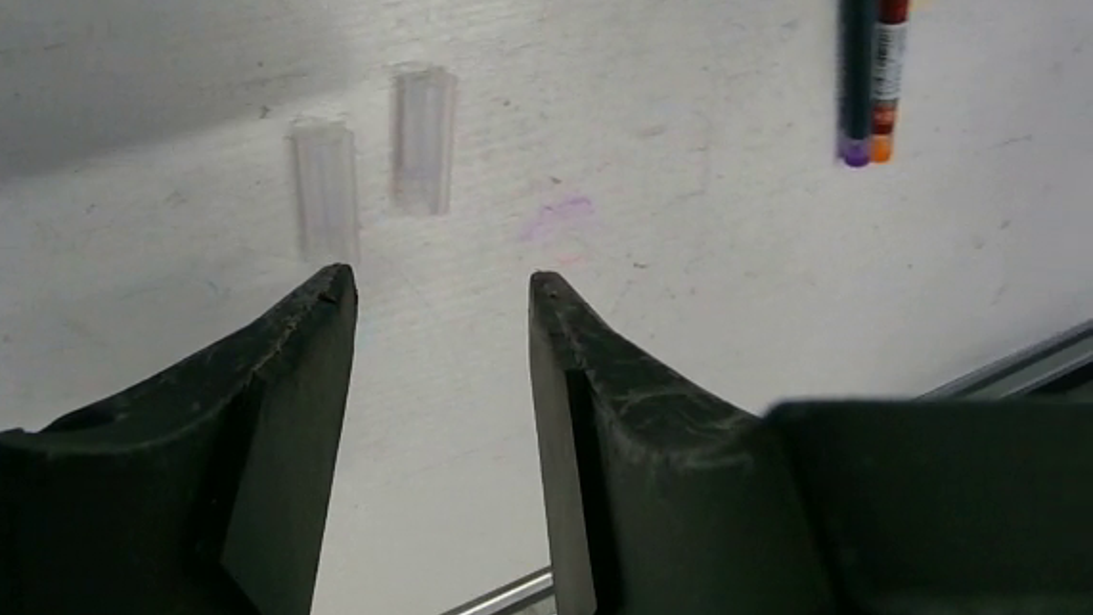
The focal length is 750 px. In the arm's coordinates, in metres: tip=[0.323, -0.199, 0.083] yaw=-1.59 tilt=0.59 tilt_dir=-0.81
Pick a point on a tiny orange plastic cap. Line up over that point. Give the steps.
Tiny orange plastic cap: at (883, 146)
Where the gripper would land: (340, 156)
Error right in the picture ≈ 0.208 m
Error up in the picture ≈ -0.030 m
Picture right, in the arm's axes = (cos(yaw), sin(yaw)) = (cos(-1.59), sin(-1.59)) = (-0.019, -1.000)
Picture up, in the arm's axes = (-sin(yaw), cos(yaw)) = (1.000, -0.019)
Move = error right * picture right + error up * picture up = 0.208 * (-0.019, -1.000) + (-0.030) * (1.000, -0.019) = (-0.034, -0.207) m
Target = tip + move = (0.323, -0.199) + (-0.034, -0.207) = (0.289, -0.406) m
Distance to move = sqrt((-0.034)^2 + (-0.207)^2) = 0.210 m
Lined up before the move (within 0.02 m)? 0.210 >= 0.02, so no
